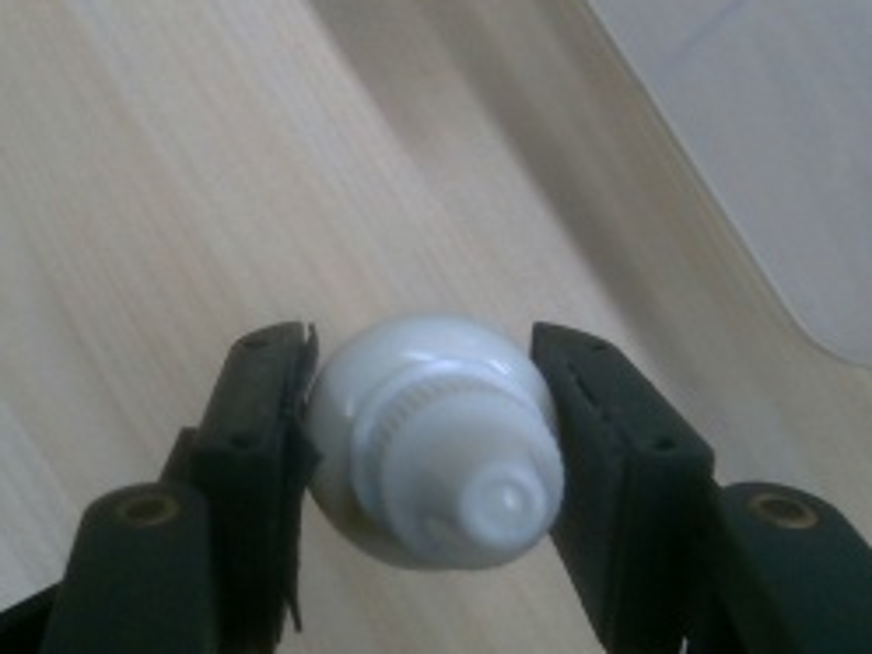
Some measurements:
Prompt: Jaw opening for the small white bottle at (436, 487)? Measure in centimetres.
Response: I'd estimate 2.7 centimetres.

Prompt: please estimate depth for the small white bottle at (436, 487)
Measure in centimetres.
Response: It's roughly 7.3 centimetres from the lens.

